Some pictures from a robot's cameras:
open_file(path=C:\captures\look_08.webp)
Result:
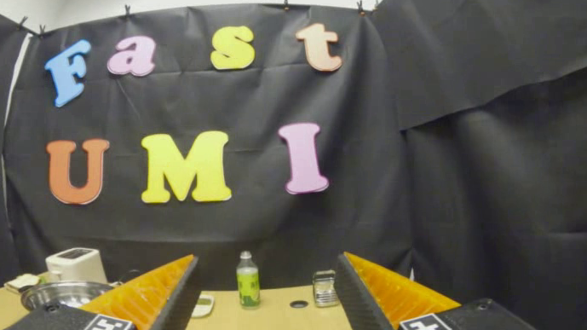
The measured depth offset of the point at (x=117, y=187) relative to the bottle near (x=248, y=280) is 220 millimetres.
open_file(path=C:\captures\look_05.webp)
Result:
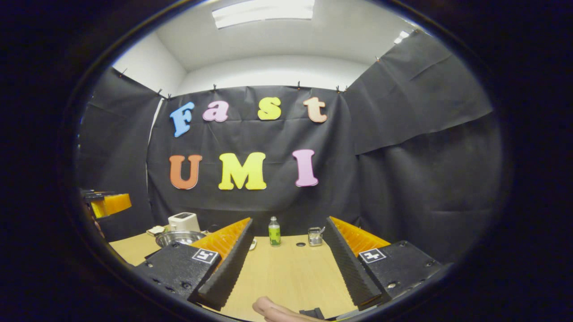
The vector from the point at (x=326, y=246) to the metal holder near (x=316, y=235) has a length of 96 millimetres.
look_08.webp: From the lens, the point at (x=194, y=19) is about 1106 millimetres away.
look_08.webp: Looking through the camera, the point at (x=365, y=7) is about 1252 millimetres away.
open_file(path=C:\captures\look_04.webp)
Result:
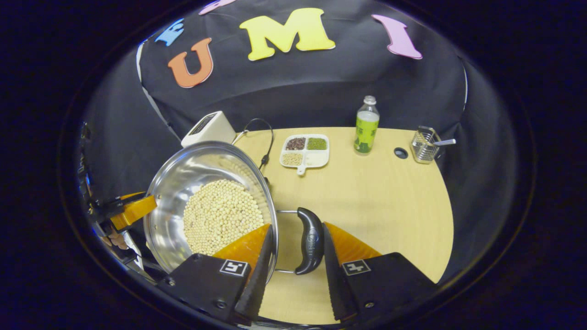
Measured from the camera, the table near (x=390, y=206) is 319 millimetres away.
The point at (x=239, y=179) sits 224 millimetres from the camera.
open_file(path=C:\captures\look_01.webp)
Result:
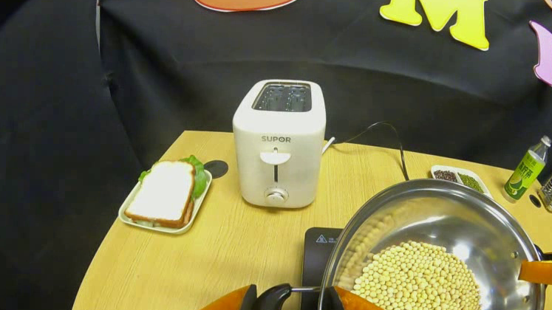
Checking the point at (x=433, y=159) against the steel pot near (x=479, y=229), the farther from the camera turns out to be the point at (x=433, y=159).
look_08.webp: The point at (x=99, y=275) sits 727 millimetres from the camera.
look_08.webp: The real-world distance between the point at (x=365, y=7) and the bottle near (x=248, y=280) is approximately 1543 millimetres.
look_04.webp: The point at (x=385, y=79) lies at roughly 411 millimetres from the camera.
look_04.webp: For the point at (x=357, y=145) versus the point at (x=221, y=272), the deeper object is the point at (x=357, y=145).
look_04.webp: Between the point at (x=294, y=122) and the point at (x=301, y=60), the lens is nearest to the point at (x=301, y=60).
